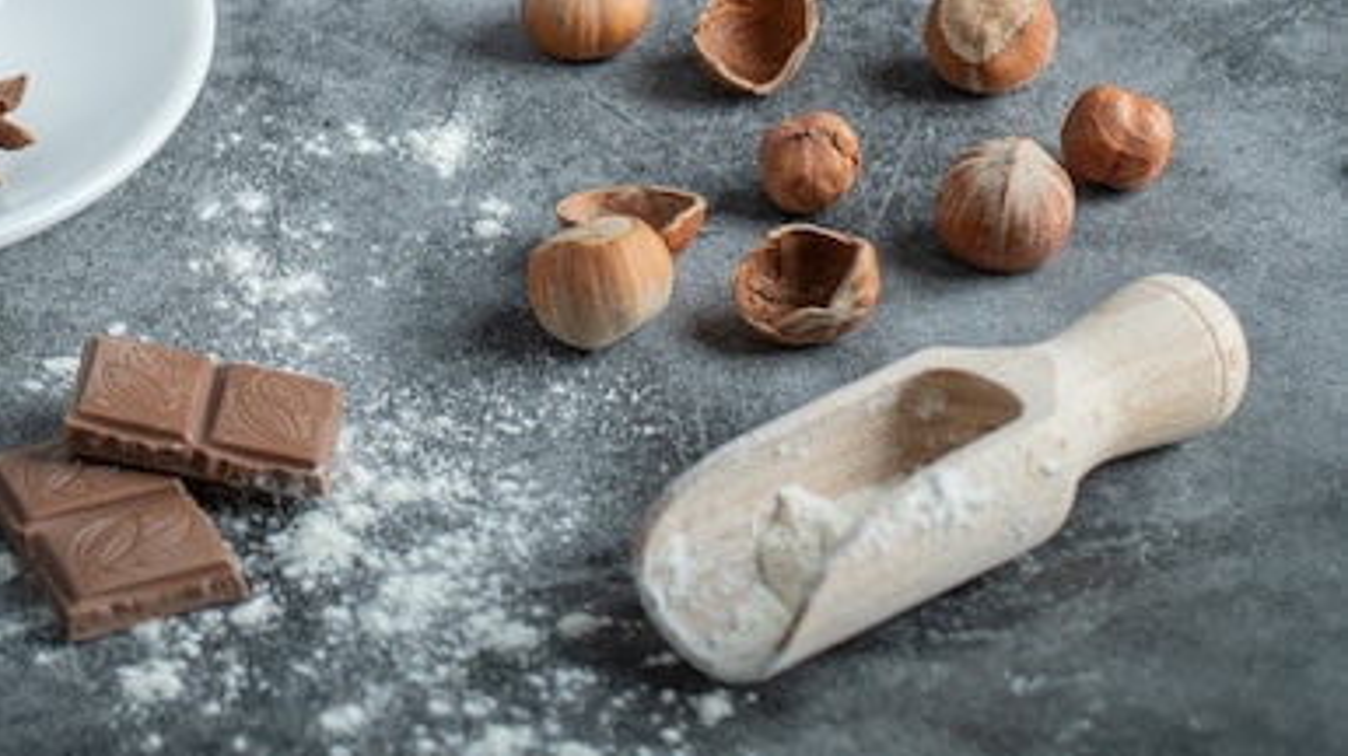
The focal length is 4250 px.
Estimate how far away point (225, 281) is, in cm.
63.6
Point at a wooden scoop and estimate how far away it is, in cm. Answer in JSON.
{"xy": [922, 477], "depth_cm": 57.0}
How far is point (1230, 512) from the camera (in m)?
0.60
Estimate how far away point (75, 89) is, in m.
0.64
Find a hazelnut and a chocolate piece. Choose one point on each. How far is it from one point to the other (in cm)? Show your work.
Hazelnut: at (807, 285), depth: about 63.4 cm
Chocolate piece: at (204, 418), depth: about 59.5 cm
Gap across the image: about 9.1 cm
Depth gap = 63.4 - 59.5 = 3.9 cm
Total distance = sqrt(gap across the image^2 + depth gap^2) = sqrt(9.1^2 + 3.9^2) = 9.9 cm
